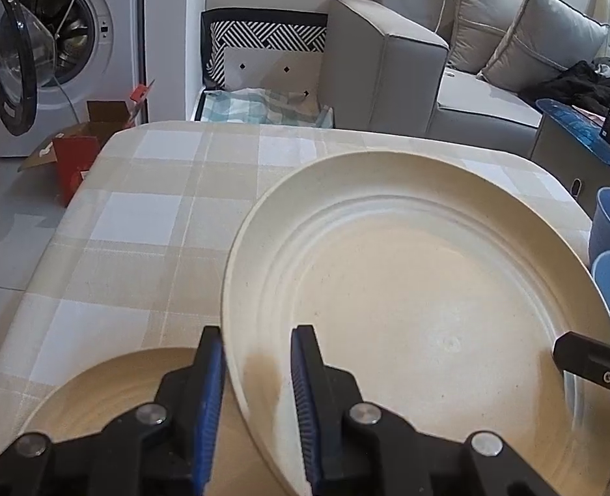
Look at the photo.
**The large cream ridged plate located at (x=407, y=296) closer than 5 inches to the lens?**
no

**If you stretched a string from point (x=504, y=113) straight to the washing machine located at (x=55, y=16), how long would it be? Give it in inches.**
I'd say 55.1 inches.

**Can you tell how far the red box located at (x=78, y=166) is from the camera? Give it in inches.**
35.8 inches or so.

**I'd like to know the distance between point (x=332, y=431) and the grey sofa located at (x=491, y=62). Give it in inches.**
63.1 inches

